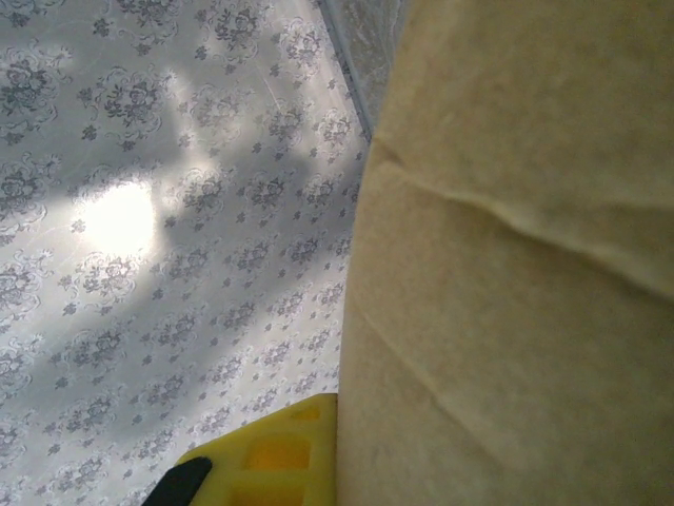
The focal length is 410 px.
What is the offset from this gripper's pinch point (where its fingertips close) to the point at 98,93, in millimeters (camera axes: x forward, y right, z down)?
(260, -209, -174)

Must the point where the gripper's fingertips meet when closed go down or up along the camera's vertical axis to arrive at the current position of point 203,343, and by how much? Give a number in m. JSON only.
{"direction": "down", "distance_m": 0.082}

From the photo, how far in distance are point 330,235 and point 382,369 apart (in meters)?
0.56

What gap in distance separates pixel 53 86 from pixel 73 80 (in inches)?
0.63

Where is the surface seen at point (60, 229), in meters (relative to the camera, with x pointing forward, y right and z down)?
(0.374, -0.255, -0.022)

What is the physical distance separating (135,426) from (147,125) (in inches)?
14.46

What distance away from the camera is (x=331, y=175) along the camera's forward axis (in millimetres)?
577

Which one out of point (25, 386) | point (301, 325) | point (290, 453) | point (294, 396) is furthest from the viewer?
point (294, 396)

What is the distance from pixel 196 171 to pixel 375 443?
42.7 centimetres

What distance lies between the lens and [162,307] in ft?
1.56

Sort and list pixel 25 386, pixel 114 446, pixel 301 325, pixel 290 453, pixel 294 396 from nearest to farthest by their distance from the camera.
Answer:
pixel 290 453
pixel 25 386
pixel 114 446
pixel 301 325
pixel 294 396

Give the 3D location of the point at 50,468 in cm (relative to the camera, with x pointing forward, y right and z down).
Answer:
(45.6, -32.3, 24.1)

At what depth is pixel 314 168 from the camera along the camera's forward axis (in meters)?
0.55

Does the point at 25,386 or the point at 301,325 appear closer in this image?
the point at 25,386

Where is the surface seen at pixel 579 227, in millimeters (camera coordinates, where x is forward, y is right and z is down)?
(50, 29, -3)

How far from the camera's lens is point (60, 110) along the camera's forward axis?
1.115 feet

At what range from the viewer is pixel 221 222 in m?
0.49

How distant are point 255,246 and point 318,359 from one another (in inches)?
11.17

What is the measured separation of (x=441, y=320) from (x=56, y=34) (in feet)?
1.30

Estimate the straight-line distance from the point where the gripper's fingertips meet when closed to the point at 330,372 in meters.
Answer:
0.70

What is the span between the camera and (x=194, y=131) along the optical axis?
1.387ft

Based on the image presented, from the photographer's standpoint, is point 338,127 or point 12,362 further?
point 338,127

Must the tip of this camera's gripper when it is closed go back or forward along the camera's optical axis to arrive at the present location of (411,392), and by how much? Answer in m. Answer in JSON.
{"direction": "back", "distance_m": 0.034}

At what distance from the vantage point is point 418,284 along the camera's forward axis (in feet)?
0.20

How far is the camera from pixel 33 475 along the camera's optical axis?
446mm

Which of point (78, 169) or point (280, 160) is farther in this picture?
point (280, 160)

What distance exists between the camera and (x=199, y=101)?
414 millimetres
